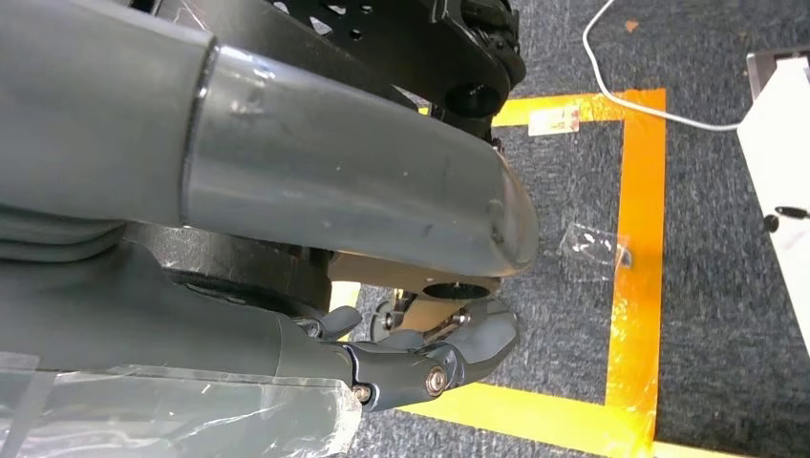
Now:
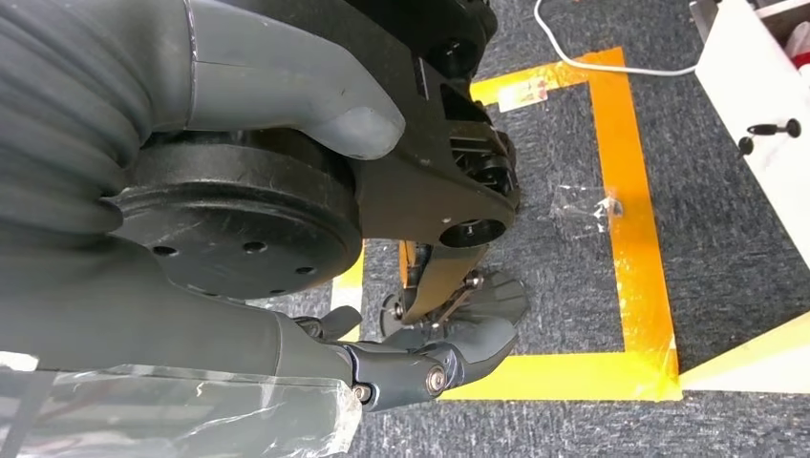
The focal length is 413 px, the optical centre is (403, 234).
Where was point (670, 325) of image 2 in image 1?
[655, 388]
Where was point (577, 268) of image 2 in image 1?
[573, 311]
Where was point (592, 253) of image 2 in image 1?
[592, 299]
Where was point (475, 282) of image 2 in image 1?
[461, 320]
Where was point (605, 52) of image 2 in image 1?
[647, 91]
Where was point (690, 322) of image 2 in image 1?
[676, 389]
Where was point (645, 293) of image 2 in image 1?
[636, 351]
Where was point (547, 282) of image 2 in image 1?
[541, 320]
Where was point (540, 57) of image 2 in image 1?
[579, 85]
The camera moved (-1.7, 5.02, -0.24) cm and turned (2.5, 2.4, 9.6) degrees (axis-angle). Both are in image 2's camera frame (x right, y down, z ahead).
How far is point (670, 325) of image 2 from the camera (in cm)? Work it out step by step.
Match in image 1: (655, 388)
Lens distortion: small
With the camera's turn undone = (655, 388) rotated by (-2.5, -2.4, -9.6) degrees = (659, 362)
Parallax in y = 362 - 325 = 37 px
Pixels from centre = 362 - 234 = 128 px
Depth = (focal length * move down - pixels from centre * move ahead) / parallax = (413 * 5.02 - 128 * (-0.24)) / 37 = (2073.26 - (-30.72)) / 37 = 2103.98 / 37 = 56.9 cm
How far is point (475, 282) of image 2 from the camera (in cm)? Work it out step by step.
Match in image 1: (461, 320)
Lens distortion: small
With the camera's turn undone = (461, 320) rotated by (-2.5, -2.4, -9.6) degrees = (459, 329)
Parallax in y = 329 - 282 = 47 px
Pixels from centre = 329 - 234 = 95 px
Depth = (focal length * move down - pixels from centre * move ahead) / parallax = (413 * 5.02 - 95 * (-0.24)) / 47 = (2073.26 - (-22.8)) / 47 = 2096.06 / 47 = 44.6 cm
